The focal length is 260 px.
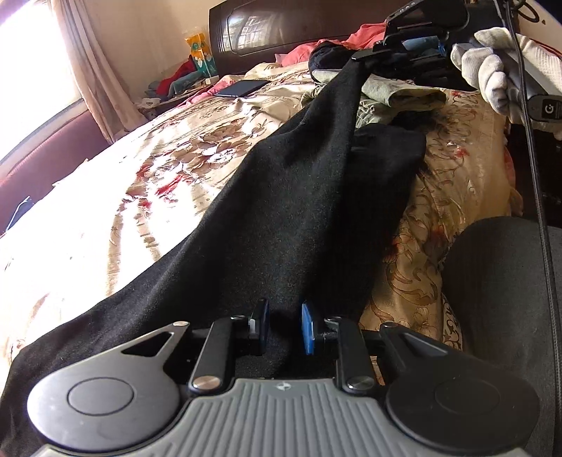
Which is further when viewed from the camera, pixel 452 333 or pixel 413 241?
pixel 413 241

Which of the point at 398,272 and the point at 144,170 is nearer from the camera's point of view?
the point at 398,272

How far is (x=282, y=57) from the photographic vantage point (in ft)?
3.35

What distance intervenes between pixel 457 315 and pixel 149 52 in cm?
244.5

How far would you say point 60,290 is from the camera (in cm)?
26.1

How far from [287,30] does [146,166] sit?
3.411ft

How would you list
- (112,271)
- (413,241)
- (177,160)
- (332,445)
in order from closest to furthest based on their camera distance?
(332,445)
(413,241)
(112,271)
(177,160)

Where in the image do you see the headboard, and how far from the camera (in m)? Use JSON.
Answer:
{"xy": [281, 27], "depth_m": 0.973}

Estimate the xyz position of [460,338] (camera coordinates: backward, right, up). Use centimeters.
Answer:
(-16.3, 14.0, -7.5)

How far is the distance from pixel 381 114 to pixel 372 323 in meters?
0.31

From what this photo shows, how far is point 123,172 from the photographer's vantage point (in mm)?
527

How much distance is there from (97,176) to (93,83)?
1.52 m

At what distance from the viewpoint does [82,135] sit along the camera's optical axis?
1.44m

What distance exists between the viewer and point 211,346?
0.08 m

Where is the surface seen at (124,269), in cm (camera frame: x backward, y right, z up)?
(-26.1, -18.2, -2.9)

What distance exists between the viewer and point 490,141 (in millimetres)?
302

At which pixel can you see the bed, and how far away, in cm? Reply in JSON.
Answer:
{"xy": [147, 183], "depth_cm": 41.7}

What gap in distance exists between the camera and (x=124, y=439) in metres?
0.04

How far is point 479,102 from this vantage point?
0.38m

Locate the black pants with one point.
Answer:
(299, 218)
